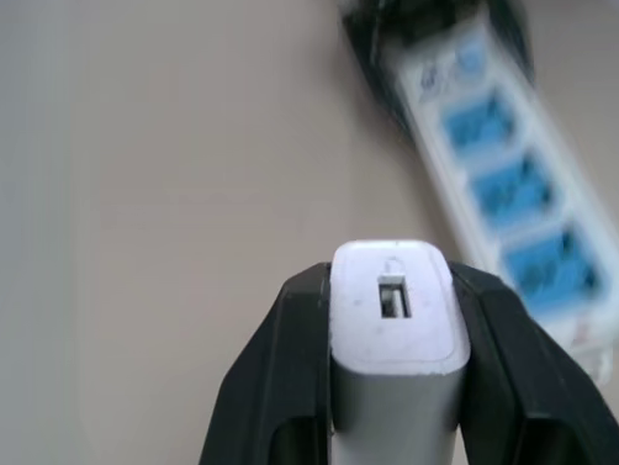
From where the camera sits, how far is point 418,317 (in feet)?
0.266

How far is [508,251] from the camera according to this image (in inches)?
7.92

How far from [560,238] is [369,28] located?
6.14 inches

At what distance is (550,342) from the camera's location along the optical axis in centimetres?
6.9

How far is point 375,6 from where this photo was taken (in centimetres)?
26.4

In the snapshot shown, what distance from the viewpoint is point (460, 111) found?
0.786ft

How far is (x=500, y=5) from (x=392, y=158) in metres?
0.097

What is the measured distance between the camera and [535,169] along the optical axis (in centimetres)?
21.1

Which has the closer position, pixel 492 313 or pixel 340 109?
pixel 492 313

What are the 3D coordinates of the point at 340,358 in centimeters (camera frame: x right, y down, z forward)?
(0.5, 1.9, 7.5)

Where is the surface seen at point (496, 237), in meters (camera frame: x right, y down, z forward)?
(0.081, 0.002, 0.206)

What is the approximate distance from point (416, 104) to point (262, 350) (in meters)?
0.209

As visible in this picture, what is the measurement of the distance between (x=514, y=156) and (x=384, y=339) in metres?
0.171

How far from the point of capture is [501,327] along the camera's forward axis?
0.073 meters

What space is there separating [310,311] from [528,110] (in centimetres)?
19.1

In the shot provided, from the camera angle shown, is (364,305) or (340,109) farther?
(340,109)

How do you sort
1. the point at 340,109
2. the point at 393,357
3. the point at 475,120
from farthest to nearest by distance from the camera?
the point at 340,109, the point at 475,120, the point at 393,357

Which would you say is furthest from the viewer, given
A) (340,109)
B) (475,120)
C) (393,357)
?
(340,109)

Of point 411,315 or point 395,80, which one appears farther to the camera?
point 395,80

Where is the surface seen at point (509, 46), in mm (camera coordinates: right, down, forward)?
(102, -95, 243)

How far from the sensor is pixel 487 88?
9.36 inches

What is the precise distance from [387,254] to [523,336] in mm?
34

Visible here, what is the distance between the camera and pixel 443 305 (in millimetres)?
83
